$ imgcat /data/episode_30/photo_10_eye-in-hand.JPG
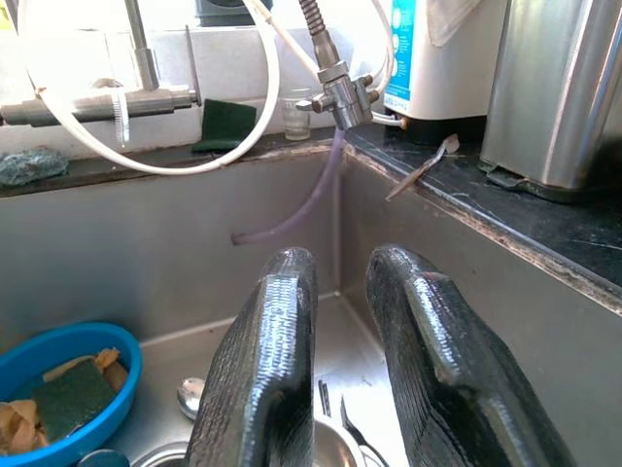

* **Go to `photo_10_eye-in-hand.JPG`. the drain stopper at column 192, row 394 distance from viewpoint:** 421mm.
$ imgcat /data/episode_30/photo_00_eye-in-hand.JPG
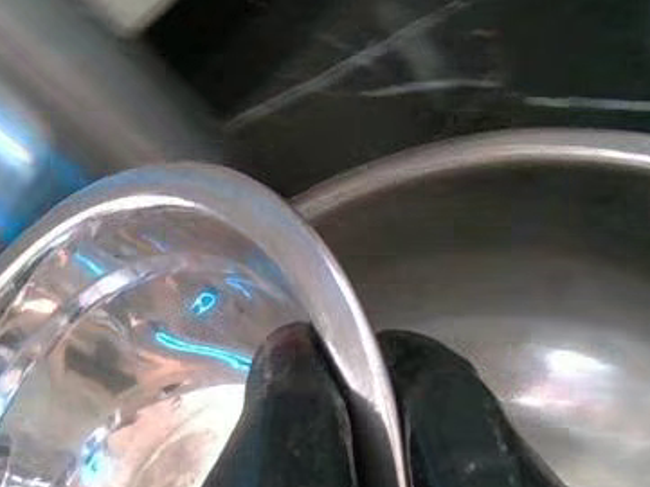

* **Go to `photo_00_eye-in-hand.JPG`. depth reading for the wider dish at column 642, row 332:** 130mm.
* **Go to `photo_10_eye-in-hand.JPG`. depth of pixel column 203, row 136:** 467mm.
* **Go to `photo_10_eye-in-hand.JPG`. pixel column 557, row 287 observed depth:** 231mm.
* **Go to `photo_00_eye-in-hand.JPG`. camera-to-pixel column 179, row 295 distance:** 140mm.
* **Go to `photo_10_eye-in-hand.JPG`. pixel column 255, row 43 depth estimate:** 451mm.
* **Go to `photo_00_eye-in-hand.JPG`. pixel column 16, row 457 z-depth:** 152mm.
